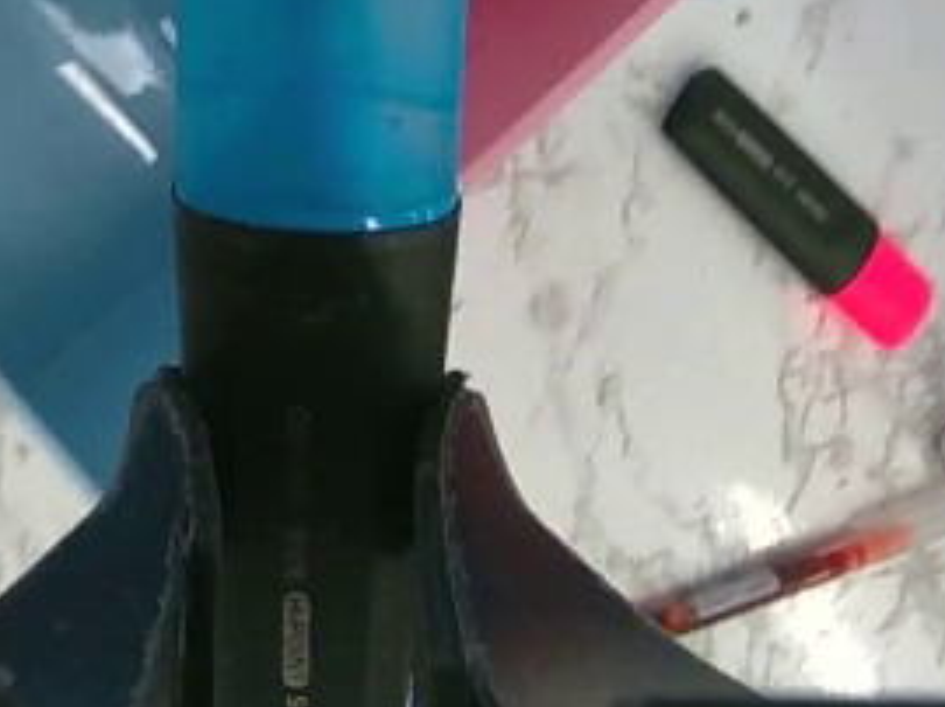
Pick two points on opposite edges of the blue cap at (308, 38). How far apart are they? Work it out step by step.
Real span ≈ 2.5 cm
Edges: (180, 38), (463, 38)
Span in the image = 463 − 180 = 283 px
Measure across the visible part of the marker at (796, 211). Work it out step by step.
Real span ≈ 2.4 cm
Edges: (769, 239), (831, 178)
Span in the image = √((831 − 769)² + (239 − 178)²) = 87 px
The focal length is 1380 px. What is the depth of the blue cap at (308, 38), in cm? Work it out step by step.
Depth = focal length × real span ÷ span in the image = 1380 × 2.5 ÷ 283 = 12.2 cm
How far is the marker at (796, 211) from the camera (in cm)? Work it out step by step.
Depth = focal length × real span ÷ span in the image = 1380 × 2.4 ÷ 87 = 38.1 cm
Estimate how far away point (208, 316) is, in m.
0.130
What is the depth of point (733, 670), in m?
0.400
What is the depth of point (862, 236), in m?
0.378
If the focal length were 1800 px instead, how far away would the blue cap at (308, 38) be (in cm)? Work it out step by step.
Depth = focal length × real span ÷ span in the image = 1800 × 2.5 ÷ 283 = 15.9 cm
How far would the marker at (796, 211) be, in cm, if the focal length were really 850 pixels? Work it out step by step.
Depth = focal length × real span ÷ span in the image = 850 × 2.4 ÷ 87 = 23.4 cm
